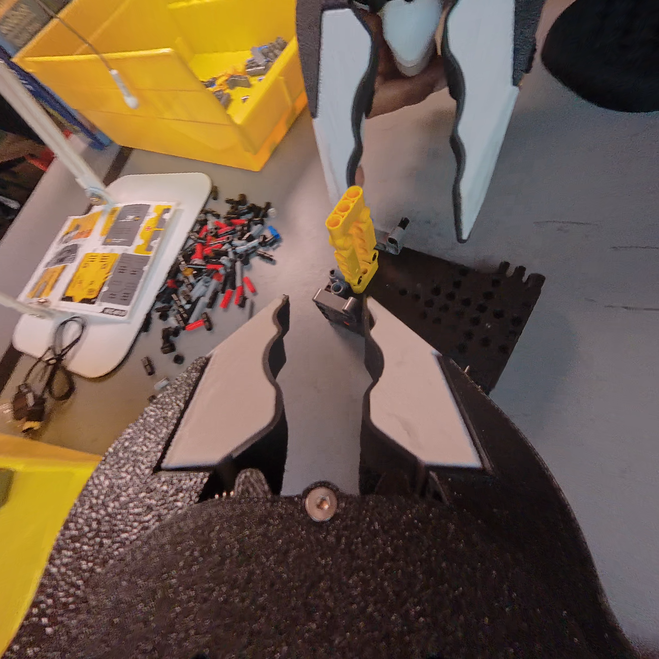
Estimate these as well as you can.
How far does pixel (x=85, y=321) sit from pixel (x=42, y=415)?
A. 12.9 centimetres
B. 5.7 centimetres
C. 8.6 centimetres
C
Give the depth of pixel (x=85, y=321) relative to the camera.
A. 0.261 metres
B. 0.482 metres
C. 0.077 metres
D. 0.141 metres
A
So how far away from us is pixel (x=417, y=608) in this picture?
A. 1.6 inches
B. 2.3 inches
A
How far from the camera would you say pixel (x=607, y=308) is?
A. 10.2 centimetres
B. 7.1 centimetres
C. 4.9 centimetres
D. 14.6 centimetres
D
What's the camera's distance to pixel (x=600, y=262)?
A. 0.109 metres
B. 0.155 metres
B
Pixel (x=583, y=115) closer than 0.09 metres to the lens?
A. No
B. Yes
A
